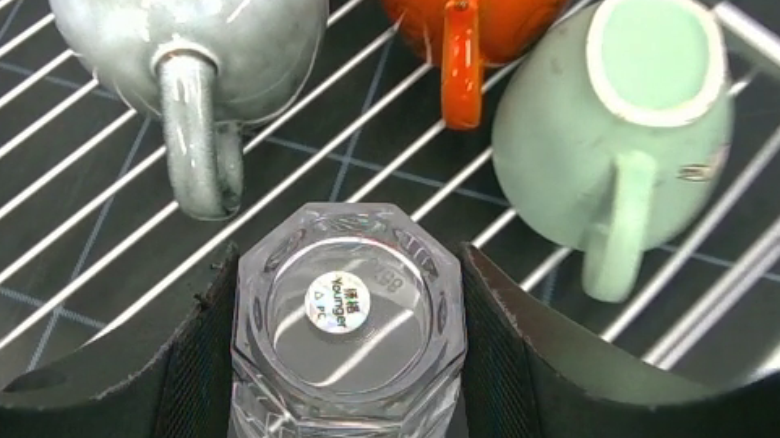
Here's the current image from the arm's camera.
Query: Give me the depth of the mint green mug at 612,130. No need to be exact. Answer in a sentence.
Result: The image puts the mint green mug at 612,130 at a depth of 19 cm.
Query: Quick check: width of the mint green mug at 612,130? No need to be exact. Answer in a sentence.
Result: A gripper closing on the mint green mug at 612,130 needs an opening of about 9 cm.
